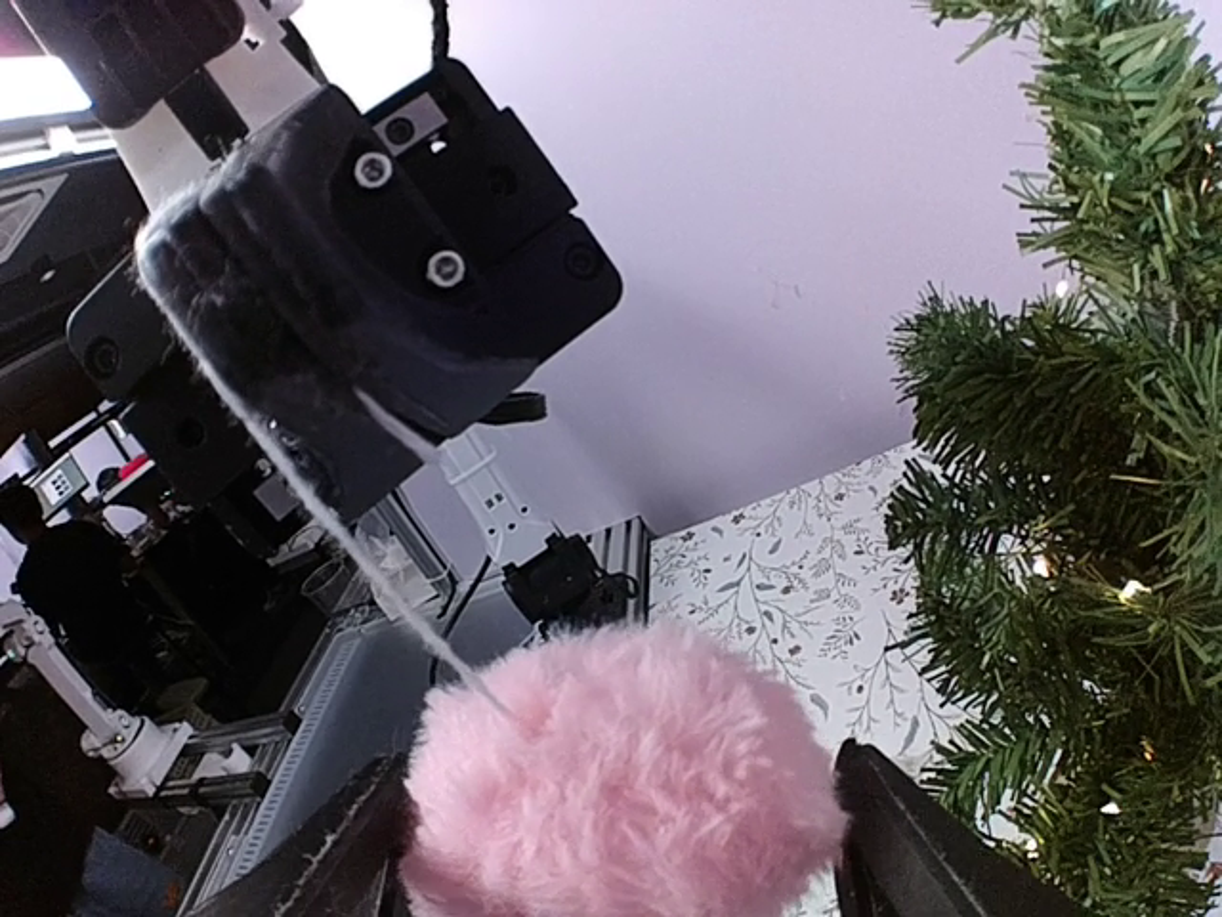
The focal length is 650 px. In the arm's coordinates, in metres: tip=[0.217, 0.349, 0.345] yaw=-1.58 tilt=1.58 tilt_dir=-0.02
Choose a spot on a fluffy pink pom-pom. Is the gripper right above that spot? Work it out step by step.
Fluffy pink pom-pom: pixel (655, 778)
Spot straight below the gripper: (622, 788)
Offset right in the image ~ 0.008 m
Offset up in the image ~ -0.007 m
Image right, in the arm's axes = (cos(yaw), sin(yaw)) = (cos(-1.58), sin(-1.58)) = (-0.009, -1.000)
Image up, in the arm's axes = (-sin(yaw), cos(yaw)) = (1.000, -0.009)
Move = offset right * image right + offset up * image up = 0.008 * (-0.009, -1.000) + (-0.007) * (1.000, -0.009) = (-0.007, -0.008) m
Goal = tip + move = (0.217, 0.349) + (-0.007, -0.008) = (0.210, 0.341) m
Distance to move = sqrt((-0.007)**2 + (-0.008)**2) = 0.011 m
Lined up (within 0.02 m)? 0.011 < 0.02, so yes
